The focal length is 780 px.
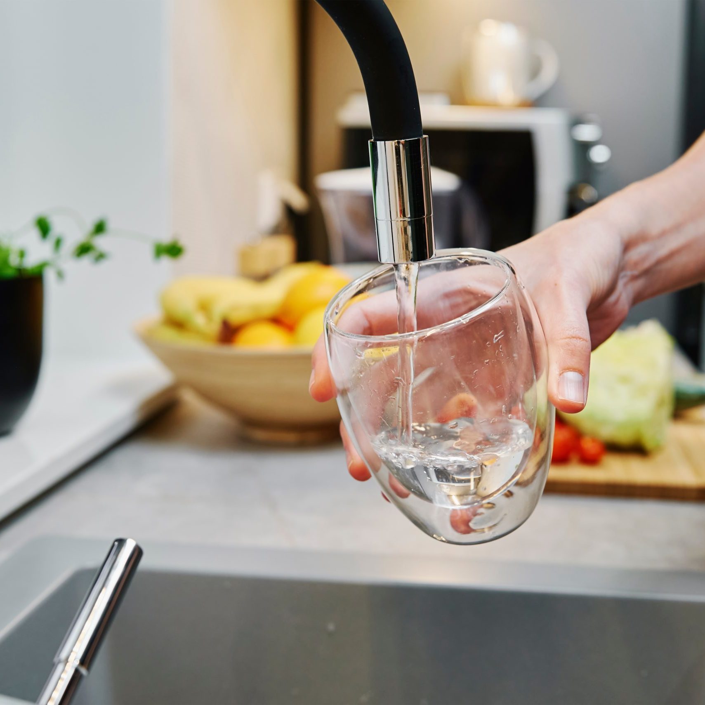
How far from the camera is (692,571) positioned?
533mm

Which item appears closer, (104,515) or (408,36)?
(104,515)

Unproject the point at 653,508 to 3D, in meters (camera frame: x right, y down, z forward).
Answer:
(0.28, 0.14, 0.72)

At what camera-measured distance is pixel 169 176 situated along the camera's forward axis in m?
1.16

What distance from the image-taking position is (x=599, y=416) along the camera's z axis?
815 millimetres

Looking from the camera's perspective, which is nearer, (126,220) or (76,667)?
(76,667)

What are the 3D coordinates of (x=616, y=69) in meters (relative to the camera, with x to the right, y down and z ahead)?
(0.97, -1.04, 2.87)

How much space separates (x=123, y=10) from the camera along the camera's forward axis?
1.10 m

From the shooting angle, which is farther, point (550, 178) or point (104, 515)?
point (550, 178)

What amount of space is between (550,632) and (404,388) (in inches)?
9.8

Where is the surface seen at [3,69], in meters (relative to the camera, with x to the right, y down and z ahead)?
(-0.50, -0.41, 1.12)

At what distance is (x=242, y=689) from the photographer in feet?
1.70

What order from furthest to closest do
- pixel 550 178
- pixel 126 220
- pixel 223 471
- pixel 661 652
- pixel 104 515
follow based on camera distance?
pixel 550 178 > pixel 126 220 > pixel 223 471 > pixel 104 515 > pixel 661 652

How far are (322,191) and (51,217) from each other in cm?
156

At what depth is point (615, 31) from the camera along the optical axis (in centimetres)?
285

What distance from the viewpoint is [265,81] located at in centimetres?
217

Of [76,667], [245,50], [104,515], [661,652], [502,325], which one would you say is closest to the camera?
[76,667]

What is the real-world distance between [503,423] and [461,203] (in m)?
2.32

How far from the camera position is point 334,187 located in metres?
2.55

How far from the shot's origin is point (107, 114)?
113 cm

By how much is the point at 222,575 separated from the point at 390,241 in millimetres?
309

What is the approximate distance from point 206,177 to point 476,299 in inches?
45.3

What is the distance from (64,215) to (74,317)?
15 cm
